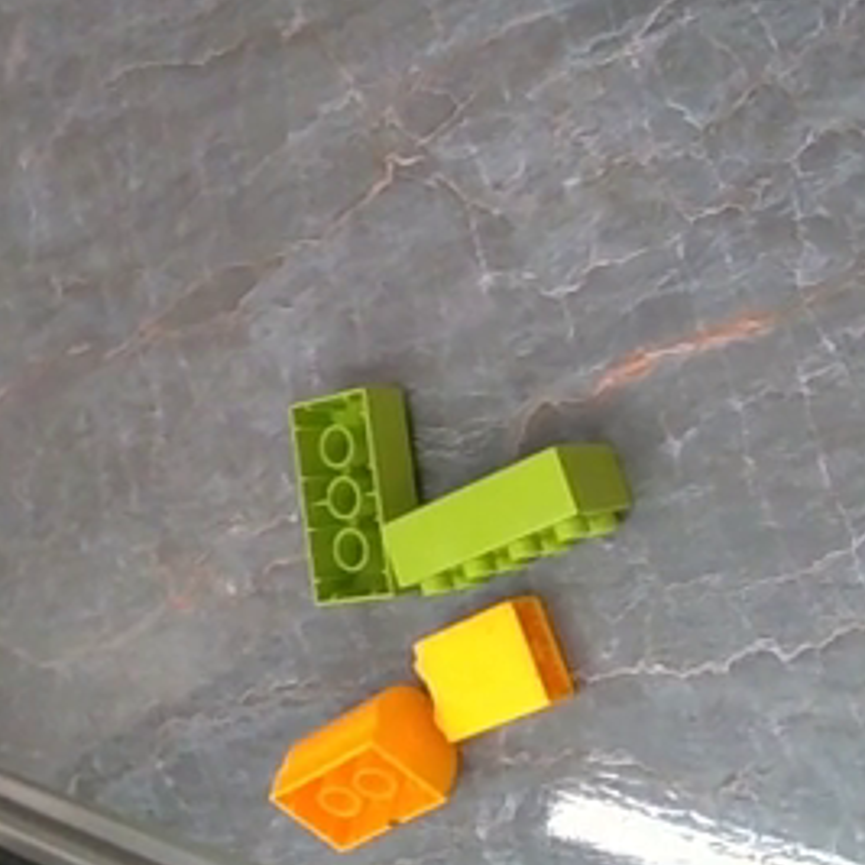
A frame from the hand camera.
Compared with the lime-green brick seen at (552, 500), the rectangular orange plastic brick seen at (374, 769) sits to the left in the photo.
The way the rectangular orange plastic brick seen at (374, 769) must go, vertically in the frame, to land at the lime-green brick seen at (552, 500) is up.
